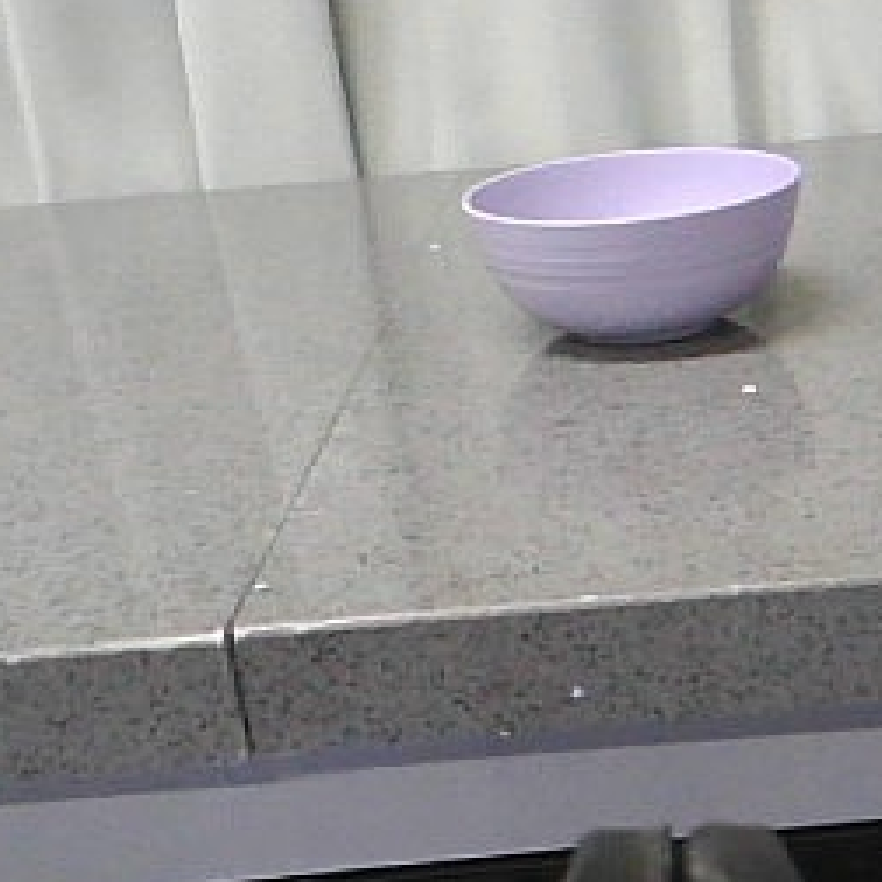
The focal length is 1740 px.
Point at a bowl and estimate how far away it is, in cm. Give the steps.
Pixel: (624, 246)
Edge pixels: (481, 245), (785, 245)
Apparent size = 785 − 481 = 304 px
True size ≈ 11.4 cm
Distance = focal length × true size ÷ apparent size = 1740 × 11.4 ÷ 304 = 65.2 cm
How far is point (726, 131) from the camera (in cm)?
106.3
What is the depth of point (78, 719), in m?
0.472
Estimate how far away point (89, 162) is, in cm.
106.0
